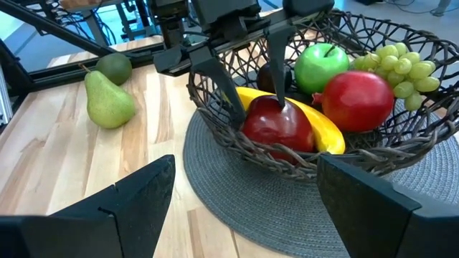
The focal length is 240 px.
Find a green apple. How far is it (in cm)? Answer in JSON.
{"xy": [320, 63], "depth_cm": 33.2}
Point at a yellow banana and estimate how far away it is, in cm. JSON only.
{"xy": [323, 129], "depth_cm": 26.0}
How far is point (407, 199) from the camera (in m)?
0.065
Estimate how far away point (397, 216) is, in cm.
6.2
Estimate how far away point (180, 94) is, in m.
0.459
